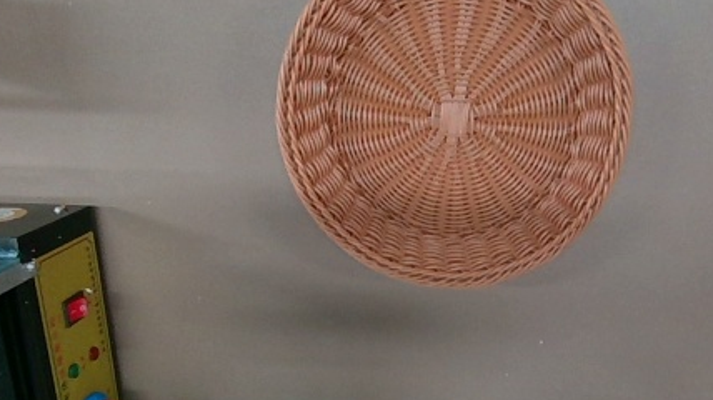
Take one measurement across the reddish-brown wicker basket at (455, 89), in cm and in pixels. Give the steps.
Physical span ~ 28.7 cm
Edges: (279, 105), (630, 105)
Apparent span = 630 - 279 = 351 px
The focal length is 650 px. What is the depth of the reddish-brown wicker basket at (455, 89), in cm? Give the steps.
Depth = focal length * physical span / apparent span = 650 * 28.7 / 351 = 53.1 cm
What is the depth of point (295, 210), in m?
0.62
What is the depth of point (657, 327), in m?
0.65
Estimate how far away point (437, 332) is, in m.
0.66
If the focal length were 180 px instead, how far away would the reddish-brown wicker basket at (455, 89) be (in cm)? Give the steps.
Depth = focal length * physical span / apparent span = 180 * 28.7 / 351 = 14.7 cm
